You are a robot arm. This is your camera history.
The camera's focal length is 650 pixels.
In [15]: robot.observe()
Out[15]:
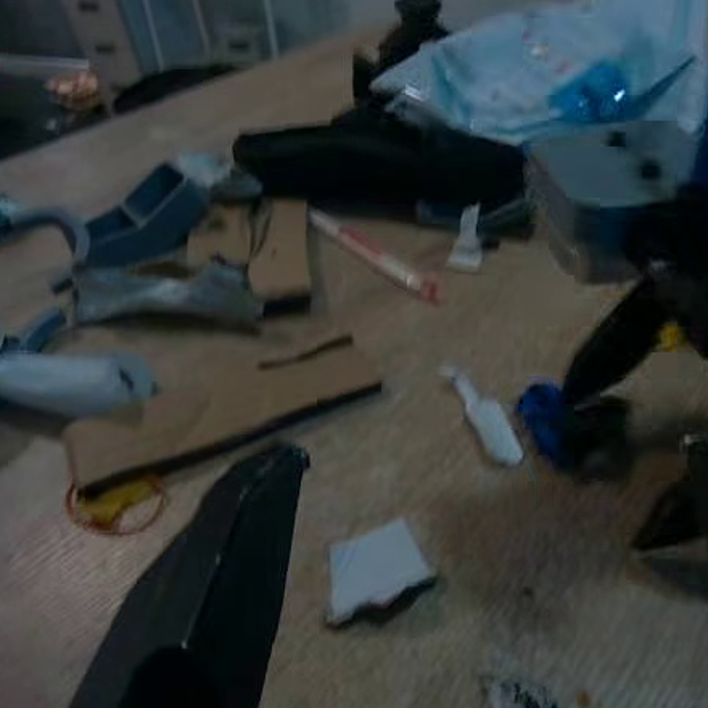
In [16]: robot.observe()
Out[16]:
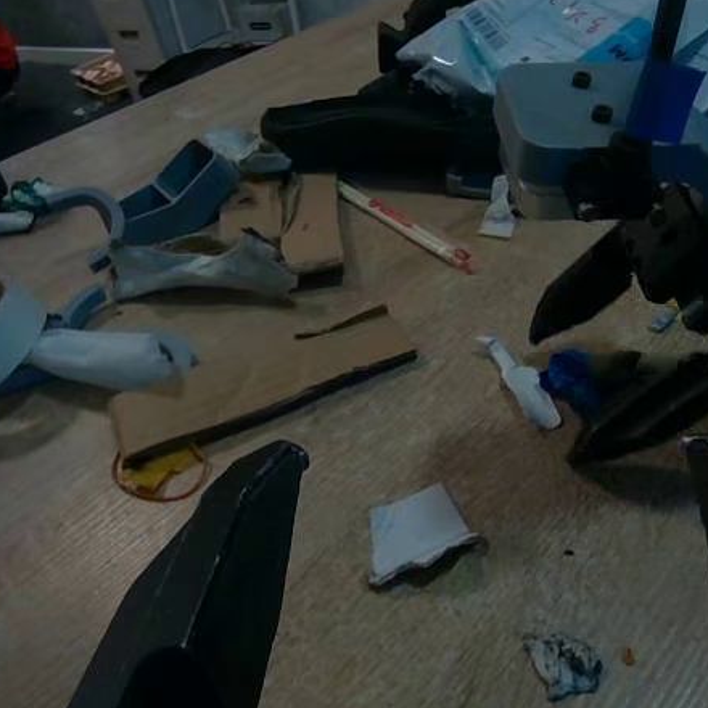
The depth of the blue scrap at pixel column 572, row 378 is 28.9 cm.
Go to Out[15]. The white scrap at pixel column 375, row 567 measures 3.8 cm across.
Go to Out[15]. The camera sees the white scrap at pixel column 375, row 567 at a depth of 24.8 cm.
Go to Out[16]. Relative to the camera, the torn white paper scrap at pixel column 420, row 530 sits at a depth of 25.1 cm.
